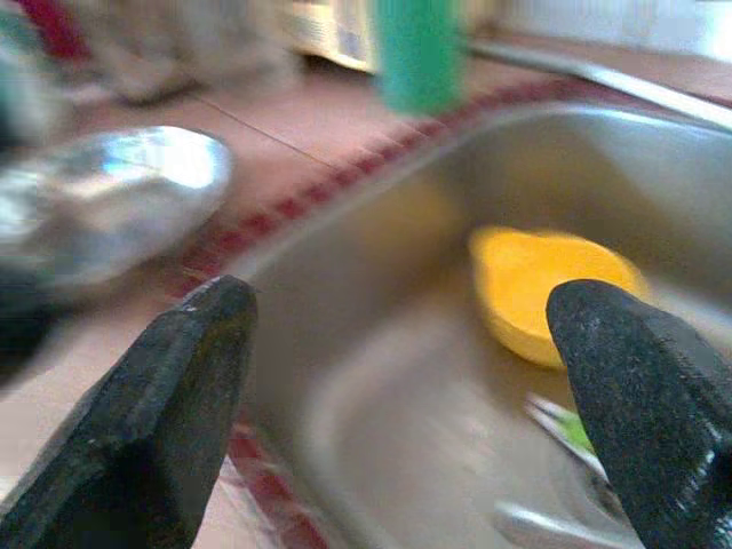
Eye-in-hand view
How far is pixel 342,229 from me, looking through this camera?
291 mm.
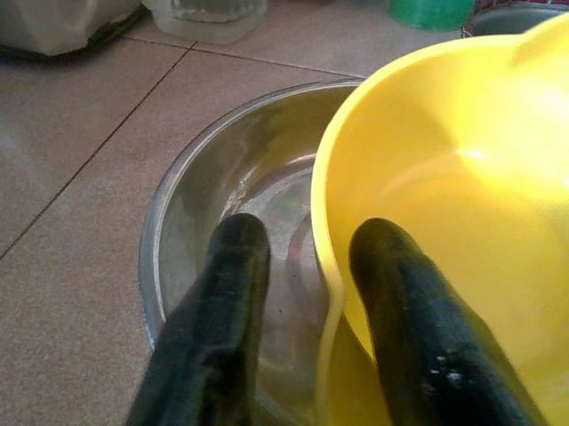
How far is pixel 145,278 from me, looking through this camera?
122 mm.
